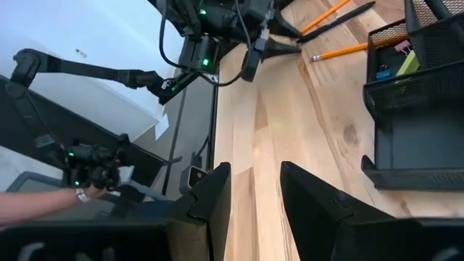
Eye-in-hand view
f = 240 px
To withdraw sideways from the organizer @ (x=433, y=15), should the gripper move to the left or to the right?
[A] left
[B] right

A

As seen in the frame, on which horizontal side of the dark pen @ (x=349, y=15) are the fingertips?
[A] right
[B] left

B

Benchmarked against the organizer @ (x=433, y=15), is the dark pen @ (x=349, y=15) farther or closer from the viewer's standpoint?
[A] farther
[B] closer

A

